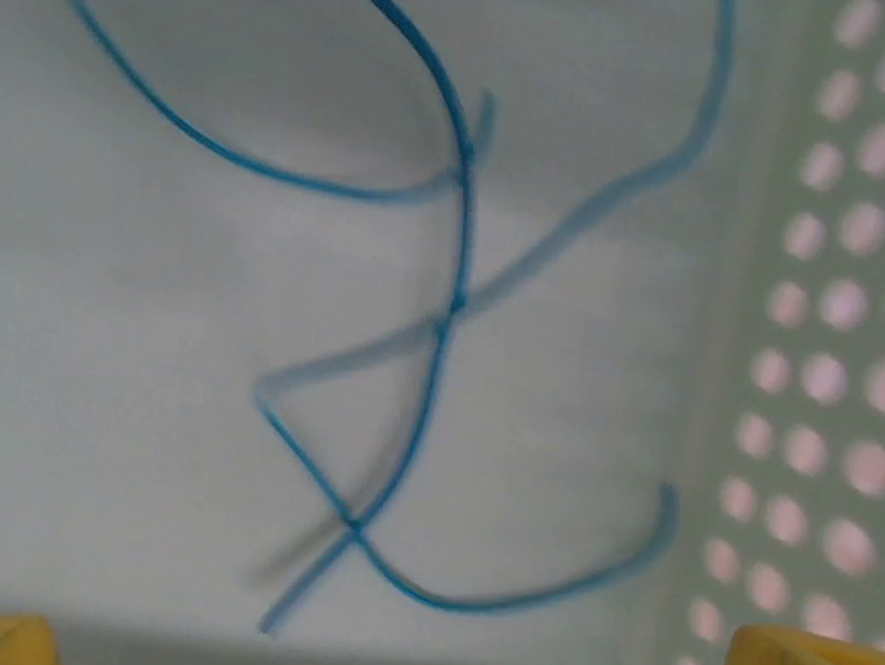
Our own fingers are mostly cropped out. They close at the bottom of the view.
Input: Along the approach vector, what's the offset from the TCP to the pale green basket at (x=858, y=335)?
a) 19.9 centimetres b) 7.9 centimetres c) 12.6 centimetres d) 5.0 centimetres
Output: d)
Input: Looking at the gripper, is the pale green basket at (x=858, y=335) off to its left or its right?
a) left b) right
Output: b)
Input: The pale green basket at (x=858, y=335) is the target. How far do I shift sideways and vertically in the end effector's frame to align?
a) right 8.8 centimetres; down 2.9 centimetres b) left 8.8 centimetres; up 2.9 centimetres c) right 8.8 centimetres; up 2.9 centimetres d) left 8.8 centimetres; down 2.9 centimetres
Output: c)
